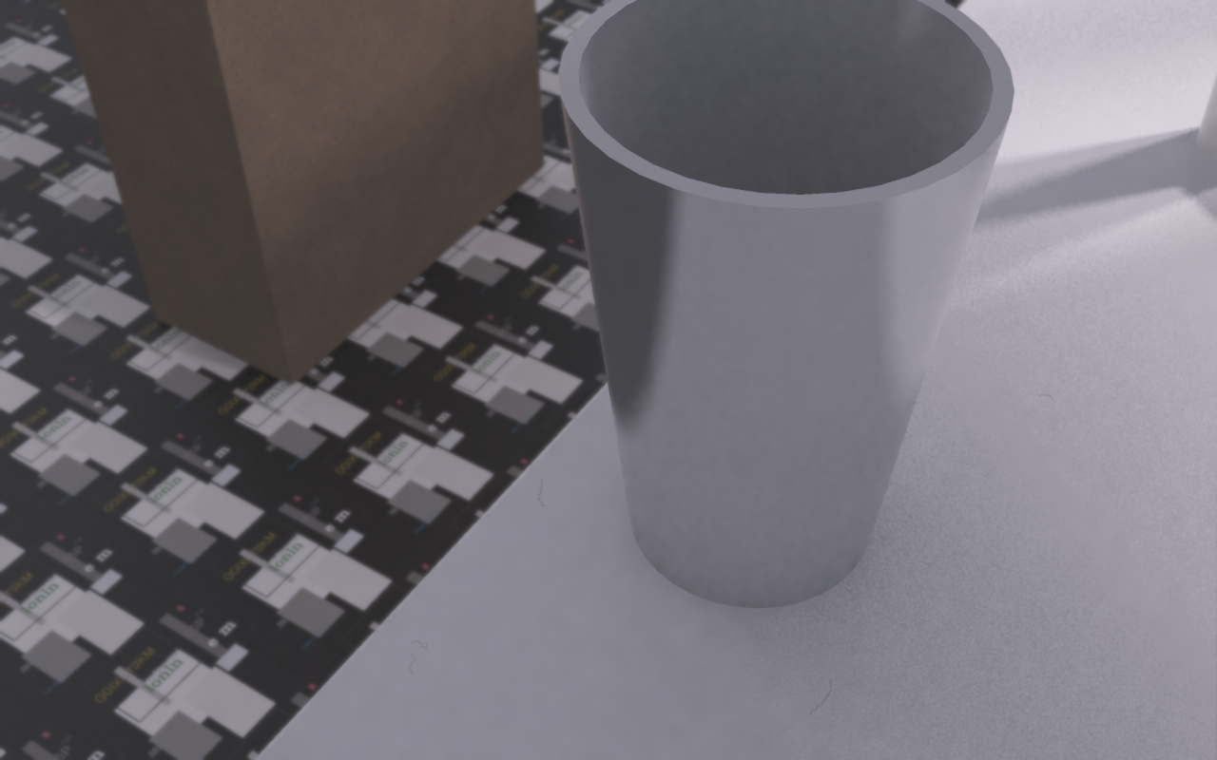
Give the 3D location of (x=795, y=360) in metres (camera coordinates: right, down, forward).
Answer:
(0.027, -0.003, 0.219)

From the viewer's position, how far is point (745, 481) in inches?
9.54

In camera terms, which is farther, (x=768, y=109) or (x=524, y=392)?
(x=524, y=392)

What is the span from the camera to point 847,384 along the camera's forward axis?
0.740 ft

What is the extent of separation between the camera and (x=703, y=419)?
0.766ft

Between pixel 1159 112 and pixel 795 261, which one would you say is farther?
pixel 1159 112

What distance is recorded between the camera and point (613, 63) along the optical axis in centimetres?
23.7

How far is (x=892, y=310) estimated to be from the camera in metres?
0.22

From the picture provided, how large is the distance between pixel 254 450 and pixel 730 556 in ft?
4.59

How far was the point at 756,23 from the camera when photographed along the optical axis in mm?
247

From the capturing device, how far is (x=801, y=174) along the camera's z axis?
26.4 centimetres

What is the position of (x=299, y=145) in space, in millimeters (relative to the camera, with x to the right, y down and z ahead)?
(-315, -239, 1521)

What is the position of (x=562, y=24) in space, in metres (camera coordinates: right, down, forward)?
(-0.069, -0.531, 2.228)

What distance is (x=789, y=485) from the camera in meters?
0.24

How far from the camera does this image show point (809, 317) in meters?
0.21

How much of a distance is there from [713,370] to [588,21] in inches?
2.28

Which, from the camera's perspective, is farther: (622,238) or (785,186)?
(785,186)

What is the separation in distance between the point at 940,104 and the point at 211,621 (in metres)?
1.30

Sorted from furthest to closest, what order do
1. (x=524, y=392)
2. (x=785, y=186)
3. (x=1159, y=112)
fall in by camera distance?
(x=524, y=392), (x=1159, y=112), (x=785, y=186)

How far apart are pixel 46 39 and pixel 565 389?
3.597 ft

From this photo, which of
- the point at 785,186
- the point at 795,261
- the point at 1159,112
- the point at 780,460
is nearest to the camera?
the point at 795,261

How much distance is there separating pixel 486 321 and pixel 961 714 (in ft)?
4.95

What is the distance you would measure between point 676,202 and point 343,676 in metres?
0.11
